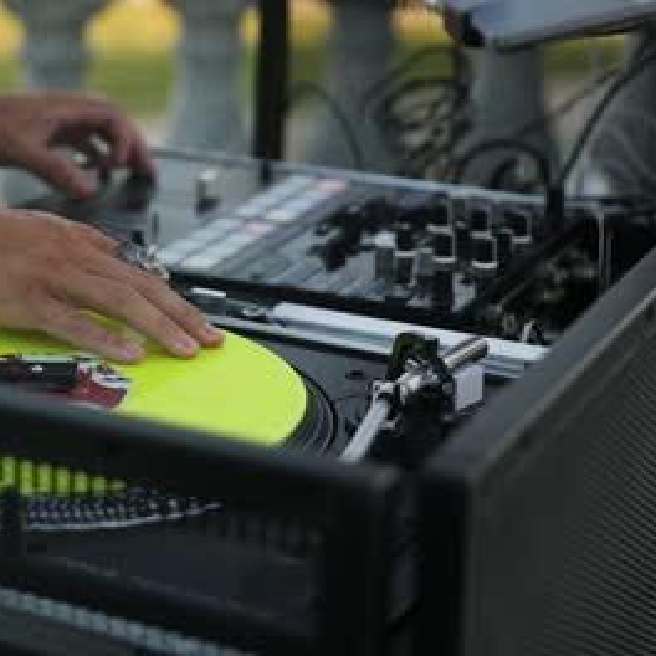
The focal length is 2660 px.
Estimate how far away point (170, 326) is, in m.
1.568
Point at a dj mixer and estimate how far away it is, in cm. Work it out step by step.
Position in the image: (366, 242)
Edges: (38, 202), (615, 277)
Span in pixels = √((615 − 38)² + (277 − 202)²) = 582 px
Actual span ≈ 40.5 cm
Depth = focal length × actual span ÷ span in pixels = 2660 × 40.5 ÷ 582 = 185.1 cm
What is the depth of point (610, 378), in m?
1.358
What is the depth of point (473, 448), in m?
1.241
